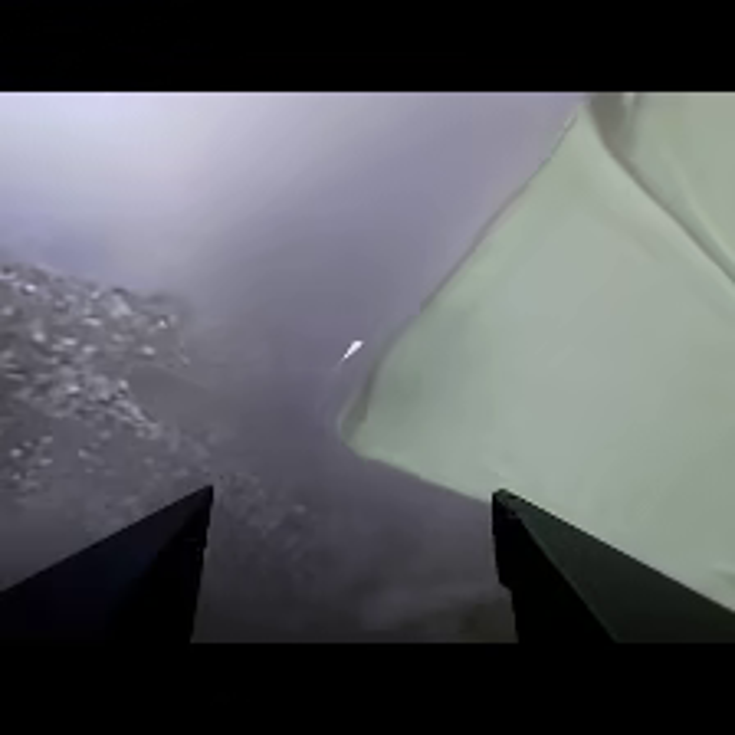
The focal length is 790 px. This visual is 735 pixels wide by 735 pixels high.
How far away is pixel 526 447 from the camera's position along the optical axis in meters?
0.360

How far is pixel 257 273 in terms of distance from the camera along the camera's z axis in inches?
10.19

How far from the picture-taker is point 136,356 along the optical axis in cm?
24.7

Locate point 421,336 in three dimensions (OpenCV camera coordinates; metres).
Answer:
(0.032, -0.018, 0.308)

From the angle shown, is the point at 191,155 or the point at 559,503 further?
the point at 559,503

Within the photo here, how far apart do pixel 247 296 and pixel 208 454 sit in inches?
2.28

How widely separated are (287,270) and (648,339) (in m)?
0.202

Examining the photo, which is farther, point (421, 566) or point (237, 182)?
point (421, 566)

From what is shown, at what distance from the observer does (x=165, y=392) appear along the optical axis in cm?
25.8

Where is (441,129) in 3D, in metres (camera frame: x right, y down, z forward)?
(0.036, -0.090, 0.282)

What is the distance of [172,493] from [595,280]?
0.204 m

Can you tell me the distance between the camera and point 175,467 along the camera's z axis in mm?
271

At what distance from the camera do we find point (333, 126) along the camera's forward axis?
0.849 feet

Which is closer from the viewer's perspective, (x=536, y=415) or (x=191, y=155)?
(x=191, y=155)

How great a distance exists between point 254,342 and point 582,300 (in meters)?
0.159

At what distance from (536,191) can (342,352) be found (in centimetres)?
10.6

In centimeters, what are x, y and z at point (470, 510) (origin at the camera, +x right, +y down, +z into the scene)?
(5.9, 5.8, 35.9)

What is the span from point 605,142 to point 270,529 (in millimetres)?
208

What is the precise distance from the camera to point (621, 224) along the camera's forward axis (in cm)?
35.2

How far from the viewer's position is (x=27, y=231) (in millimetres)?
215

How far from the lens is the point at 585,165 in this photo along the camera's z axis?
326 mm
